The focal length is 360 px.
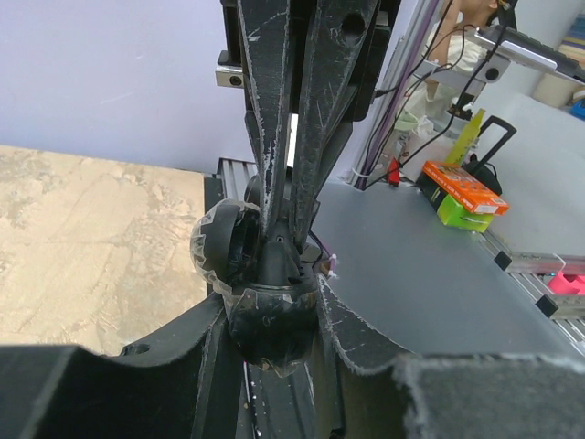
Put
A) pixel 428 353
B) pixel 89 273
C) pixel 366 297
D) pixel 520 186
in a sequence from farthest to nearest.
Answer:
pixel 520 186 > pixel 366 297 > pixel 428 353 > pixel 89 273

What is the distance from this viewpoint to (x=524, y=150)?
88.59 inches

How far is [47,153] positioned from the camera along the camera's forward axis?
0.580m

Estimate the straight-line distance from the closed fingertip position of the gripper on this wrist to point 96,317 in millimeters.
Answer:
309

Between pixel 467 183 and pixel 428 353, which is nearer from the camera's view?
pixel 428 353

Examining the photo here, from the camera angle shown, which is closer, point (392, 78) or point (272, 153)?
point (272, 153)

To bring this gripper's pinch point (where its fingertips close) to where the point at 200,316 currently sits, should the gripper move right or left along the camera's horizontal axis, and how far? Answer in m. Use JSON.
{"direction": "left", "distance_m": 0.018}

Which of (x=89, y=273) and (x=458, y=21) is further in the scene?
(x=458, y=21)

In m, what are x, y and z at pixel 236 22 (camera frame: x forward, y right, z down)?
(0.151, -0.026, -0.085)

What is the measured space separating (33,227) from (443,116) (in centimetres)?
83.5

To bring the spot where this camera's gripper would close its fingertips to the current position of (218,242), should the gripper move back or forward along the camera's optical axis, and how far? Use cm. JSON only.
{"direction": "back", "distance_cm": 4.9}

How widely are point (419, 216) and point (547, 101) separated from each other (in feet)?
6.962

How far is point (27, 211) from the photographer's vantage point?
18.20 inches

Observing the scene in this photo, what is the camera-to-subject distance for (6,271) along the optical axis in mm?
383

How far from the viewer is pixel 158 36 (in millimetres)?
561

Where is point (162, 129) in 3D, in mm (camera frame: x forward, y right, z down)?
(652, -250, -171)

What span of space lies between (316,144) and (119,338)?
0.332 m

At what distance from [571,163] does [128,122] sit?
7.397 ft

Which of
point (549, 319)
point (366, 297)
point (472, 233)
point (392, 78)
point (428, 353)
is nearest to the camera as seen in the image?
point (428, 353)

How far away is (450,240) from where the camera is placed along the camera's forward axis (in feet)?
2.333

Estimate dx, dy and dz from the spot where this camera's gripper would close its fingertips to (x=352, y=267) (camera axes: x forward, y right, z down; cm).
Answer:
(40.3, 9.2, 4.5)

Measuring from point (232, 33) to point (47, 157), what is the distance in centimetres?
55.7

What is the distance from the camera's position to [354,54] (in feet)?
0.396

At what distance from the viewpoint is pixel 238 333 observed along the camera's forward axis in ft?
0.342

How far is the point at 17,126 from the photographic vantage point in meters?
0.589

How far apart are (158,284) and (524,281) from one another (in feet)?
2.094

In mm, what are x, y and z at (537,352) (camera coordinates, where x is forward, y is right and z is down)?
(511, 348, 189)
